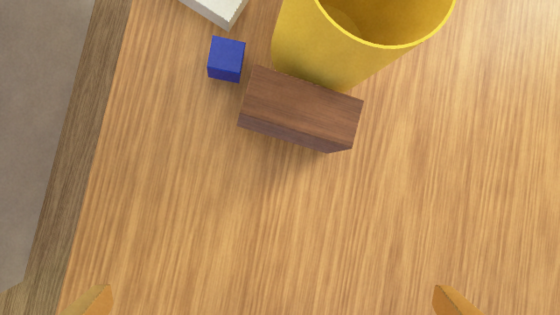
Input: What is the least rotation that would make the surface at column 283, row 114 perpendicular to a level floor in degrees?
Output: 90
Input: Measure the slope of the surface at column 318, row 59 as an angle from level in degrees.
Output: 89
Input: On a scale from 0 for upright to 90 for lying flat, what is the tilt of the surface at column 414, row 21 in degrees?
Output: 0
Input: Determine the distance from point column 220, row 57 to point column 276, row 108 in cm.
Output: 7
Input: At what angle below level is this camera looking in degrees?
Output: 80
